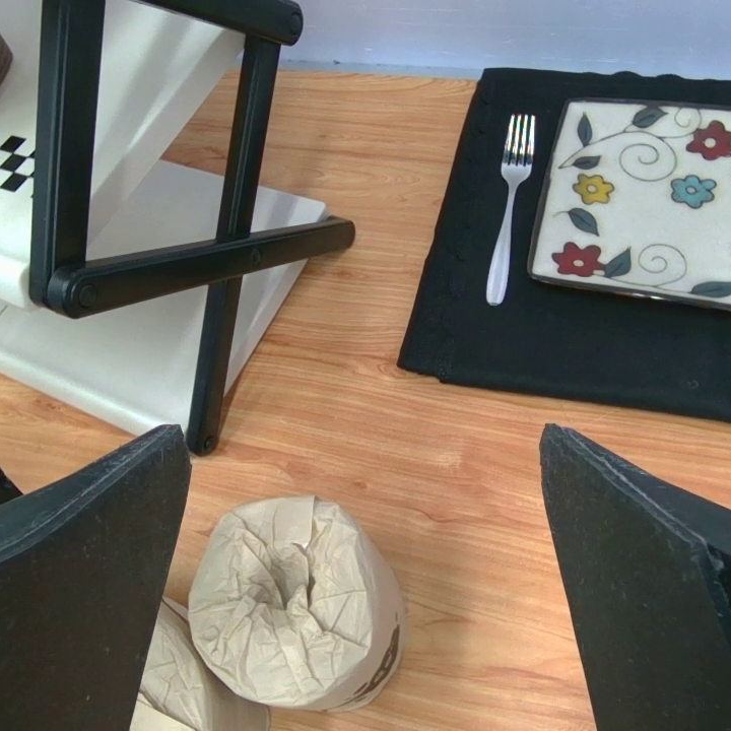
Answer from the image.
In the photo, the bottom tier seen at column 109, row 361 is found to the left of the gripper.
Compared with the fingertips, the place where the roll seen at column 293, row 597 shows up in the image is lower.
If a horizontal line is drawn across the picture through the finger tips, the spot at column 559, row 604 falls below it.
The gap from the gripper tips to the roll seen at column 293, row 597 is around 218 millimetres.
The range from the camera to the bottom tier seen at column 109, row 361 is 533 millimetres.
